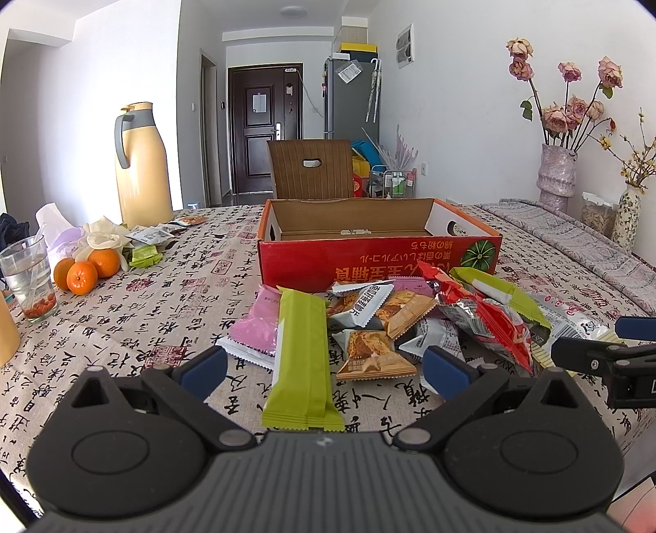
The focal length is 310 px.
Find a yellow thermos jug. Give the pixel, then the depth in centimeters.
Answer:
(141,164), 58.4 centimeters

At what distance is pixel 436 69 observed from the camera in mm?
1575

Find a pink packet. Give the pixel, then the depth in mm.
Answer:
(256, 324), 262 mm

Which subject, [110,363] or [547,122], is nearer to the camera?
[110,363]

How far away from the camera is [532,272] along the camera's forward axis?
0.432 m

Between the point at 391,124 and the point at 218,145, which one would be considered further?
the point at 218,145

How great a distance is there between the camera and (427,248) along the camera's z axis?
0.366m

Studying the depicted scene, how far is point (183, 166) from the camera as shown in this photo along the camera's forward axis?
2.642 m

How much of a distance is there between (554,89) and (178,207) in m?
2.969

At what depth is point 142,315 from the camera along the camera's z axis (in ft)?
1.062

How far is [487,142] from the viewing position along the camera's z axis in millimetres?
1238

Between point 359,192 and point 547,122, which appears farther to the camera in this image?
point 359,192

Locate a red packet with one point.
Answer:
[487, 324]

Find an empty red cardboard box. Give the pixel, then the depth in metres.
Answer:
(369, 262), 0.366 metres

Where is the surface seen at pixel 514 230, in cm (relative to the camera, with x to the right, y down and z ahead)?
(46.7, -10.6, 65.3)

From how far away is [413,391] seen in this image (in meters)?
0.230

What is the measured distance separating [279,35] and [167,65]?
229.9cm

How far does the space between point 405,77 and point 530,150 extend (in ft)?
5.322

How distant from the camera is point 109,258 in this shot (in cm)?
40.0

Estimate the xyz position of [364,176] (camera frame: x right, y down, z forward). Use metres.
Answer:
(0.341, -0.861, 2.621)

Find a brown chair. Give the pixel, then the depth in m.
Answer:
[313,169], 1.319 m

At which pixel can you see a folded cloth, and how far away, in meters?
(575, 237), 0.590 meters

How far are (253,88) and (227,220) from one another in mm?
4497
